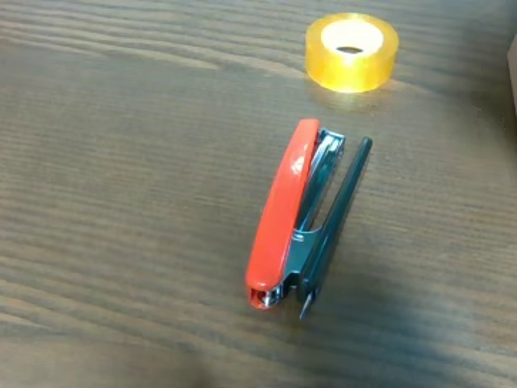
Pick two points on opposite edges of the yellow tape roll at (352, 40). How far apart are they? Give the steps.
True span ~ 5.2 cm
Opposite edges: (306, 52), (395, 52)
Apparent span = 395 - 306 = 89 px
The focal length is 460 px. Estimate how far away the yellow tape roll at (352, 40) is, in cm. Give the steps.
Distance from the camera = focal length * true span / apparent span = 460 * 5.2 / 89 = 26.9 cm
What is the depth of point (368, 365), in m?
0.190
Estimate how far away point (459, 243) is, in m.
0.221
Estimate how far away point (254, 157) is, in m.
0.249
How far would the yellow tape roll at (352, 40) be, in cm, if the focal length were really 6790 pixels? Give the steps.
Distance from the camera = focal length * true span / apparent span = 6790 * 5.2 / 89 = 396.7 cm
